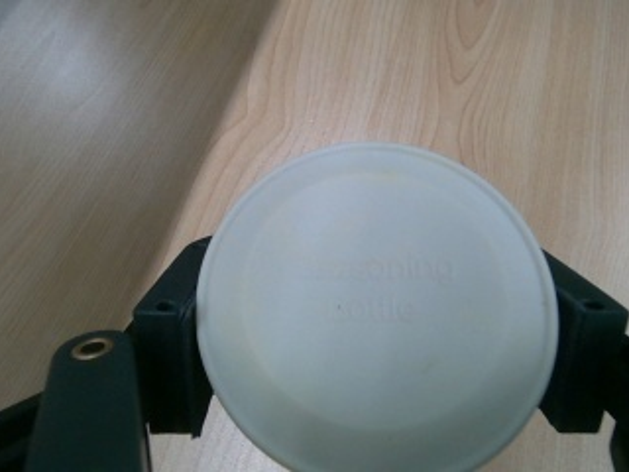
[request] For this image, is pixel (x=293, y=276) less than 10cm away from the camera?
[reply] yes
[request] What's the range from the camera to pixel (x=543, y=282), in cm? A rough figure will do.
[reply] 8cm
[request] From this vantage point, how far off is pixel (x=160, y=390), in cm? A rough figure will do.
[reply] 8cm
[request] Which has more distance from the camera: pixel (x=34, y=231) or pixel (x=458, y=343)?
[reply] pixel (x=34, y=231)
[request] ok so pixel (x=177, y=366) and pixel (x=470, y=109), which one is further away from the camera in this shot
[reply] pixel (x=470, y=109)
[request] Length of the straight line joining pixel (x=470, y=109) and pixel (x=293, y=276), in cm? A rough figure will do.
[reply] 27cm
